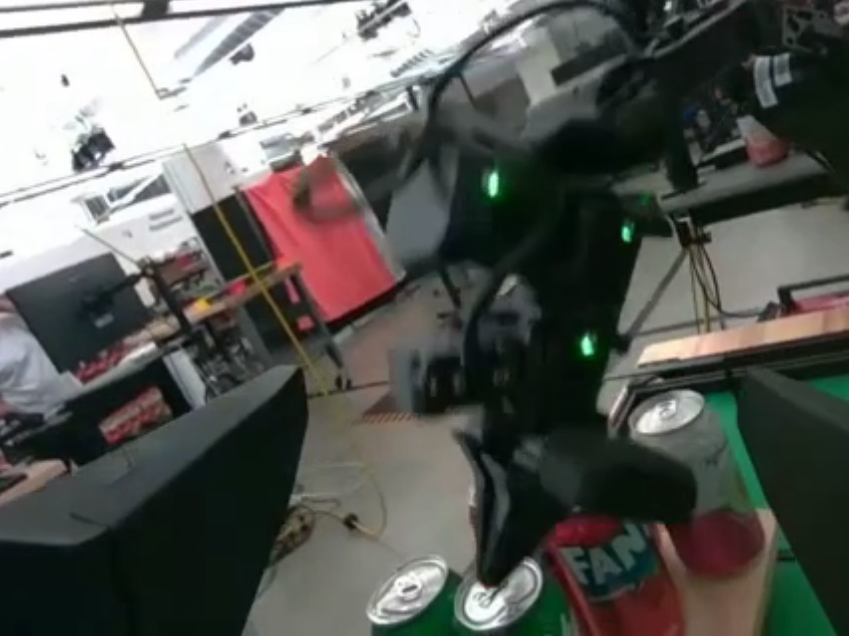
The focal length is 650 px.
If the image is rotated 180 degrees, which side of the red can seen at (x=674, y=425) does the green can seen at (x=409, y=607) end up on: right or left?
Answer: Right.
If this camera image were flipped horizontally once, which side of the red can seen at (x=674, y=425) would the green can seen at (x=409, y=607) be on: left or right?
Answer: Right.
